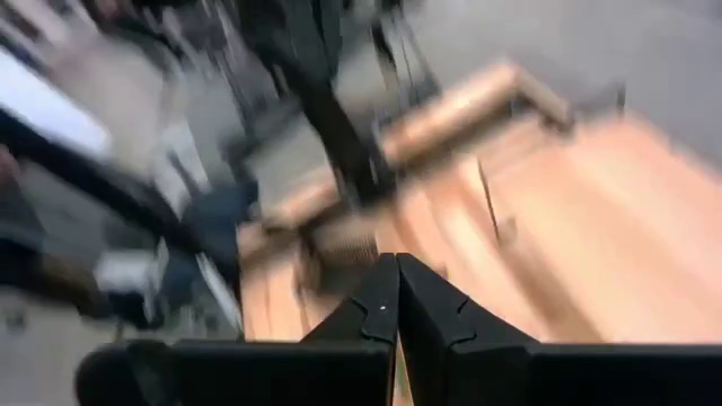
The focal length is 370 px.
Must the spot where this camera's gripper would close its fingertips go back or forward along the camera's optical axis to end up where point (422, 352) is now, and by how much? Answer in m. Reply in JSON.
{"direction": "back", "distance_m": 0.034}

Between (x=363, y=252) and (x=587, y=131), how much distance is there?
41.7 centimetres

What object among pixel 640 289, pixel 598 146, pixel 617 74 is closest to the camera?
pixel 640 289

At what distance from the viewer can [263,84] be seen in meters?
1.159

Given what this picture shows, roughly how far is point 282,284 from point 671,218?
637mm

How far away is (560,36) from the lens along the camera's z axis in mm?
2086

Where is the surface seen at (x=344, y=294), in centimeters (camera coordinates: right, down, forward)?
(-3.1, 16.7, 67.7)

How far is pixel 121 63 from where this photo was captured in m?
4.756

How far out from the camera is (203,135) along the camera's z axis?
3.865 feet

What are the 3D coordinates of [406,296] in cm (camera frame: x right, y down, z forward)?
(1.0, 2.1, 8.3)

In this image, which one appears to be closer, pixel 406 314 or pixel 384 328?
pixel 384 328

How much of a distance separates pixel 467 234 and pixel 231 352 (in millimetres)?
641

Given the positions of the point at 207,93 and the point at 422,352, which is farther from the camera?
the point at 207,93

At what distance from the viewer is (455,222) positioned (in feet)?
2.190

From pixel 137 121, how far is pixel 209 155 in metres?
3.232

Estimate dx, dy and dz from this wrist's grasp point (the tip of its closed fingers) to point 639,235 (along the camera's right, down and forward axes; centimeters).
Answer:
(28.6, 1.4, 27.9)

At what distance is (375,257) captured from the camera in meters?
0.697

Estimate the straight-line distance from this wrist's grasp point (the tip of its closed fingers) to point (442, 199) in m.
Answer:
0.620

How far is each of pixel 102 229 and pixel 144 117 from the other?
8.463 ft

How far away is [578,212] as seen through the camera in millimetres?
431

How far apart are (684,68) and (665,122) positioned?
12.99 inches

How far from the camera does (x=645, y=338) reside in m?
0.335

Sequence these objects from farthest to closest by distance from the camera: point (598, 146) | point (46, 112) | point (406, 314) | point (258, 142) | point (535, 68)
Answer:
point (46, 112) > point (535, 68) > point (258, 142) > point (598, 146) > point (406, 314)

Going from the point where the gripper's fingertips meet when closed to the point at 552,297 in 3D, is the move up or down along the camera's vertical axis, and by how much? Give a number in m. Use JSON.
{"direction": "down", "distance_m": 0.116}

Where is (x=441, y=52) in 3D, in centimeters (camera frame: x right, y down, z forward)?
(54.7, -103.7, 249.7)

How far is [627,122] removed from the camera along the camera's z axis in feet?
1.547

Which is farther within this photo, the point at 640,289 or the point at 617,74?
the point at 617,74
